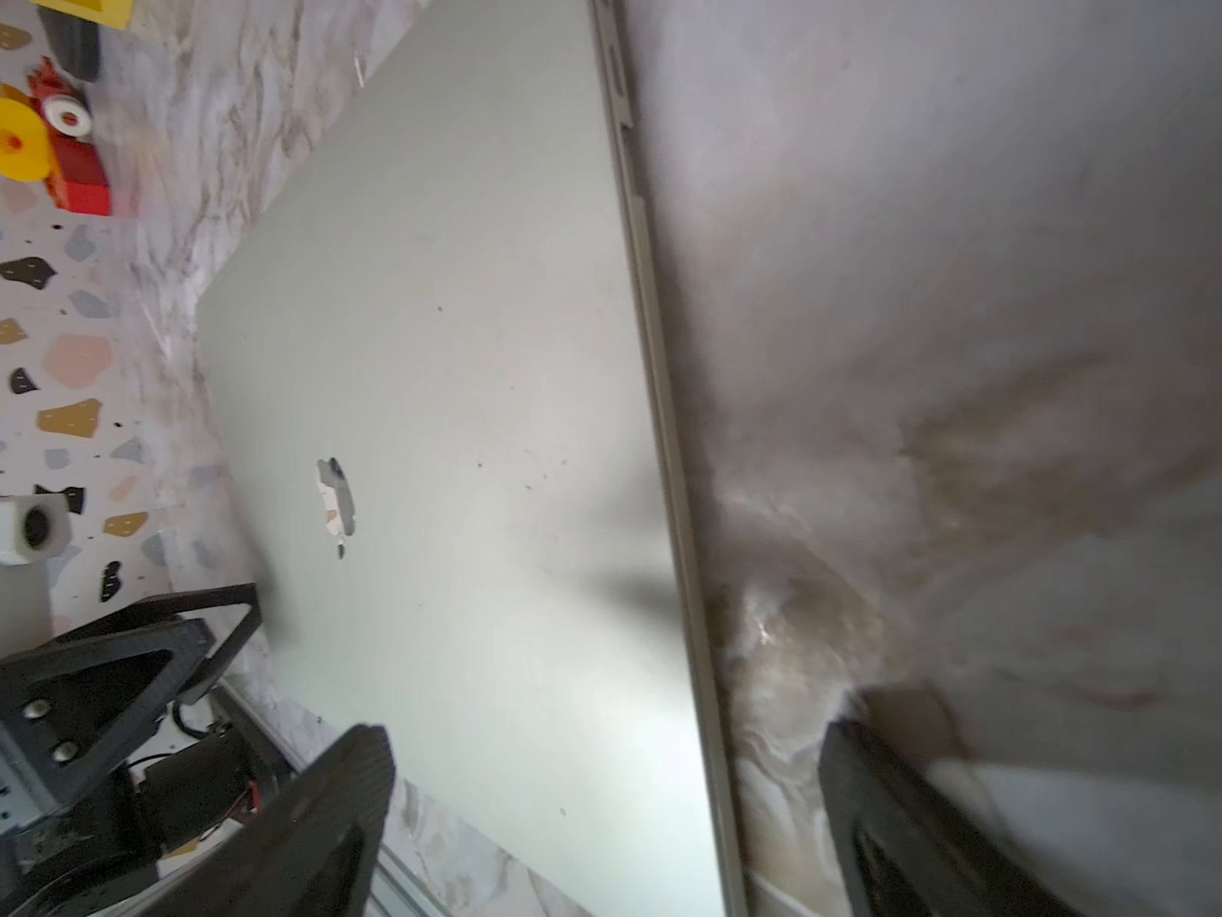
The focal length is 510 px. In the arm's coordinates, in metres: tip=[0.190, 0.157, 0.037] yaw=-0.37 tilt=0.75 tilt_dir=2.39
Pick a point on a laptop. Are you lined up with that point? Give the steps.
Laptop: pixel (428, 316)
Where the gripper would land if lowered straight down: (669, 697)
Offset right in the image ≈ -0.078 m
Offset up in the image ≈ 0.075 m
Image right, in the arm's axes = (cos(yaw), sin(yaw)) = (cos(-0.37), sin(-0.37)) = (0.932, -0.362)
Image up, in the arm's axes = (-sin(yaw), cos(yaw)) = (0.362, 0.932)
Move = offset right × image right + offset up × image up = -0.078 × (0.932, -0.362) + 0.075 × (0.362, 0.932) = (-0.046, 0.098) m
Goal = tip + move = (0.190, 0.157) + (-0.046, 0.098) = (0.144, 0.255) m
Distance to move = √((-0.046)² + 0.098²) = 0.108 m
Lined up (within 0.02 m)? 0.108 ≥ 0.02, so no
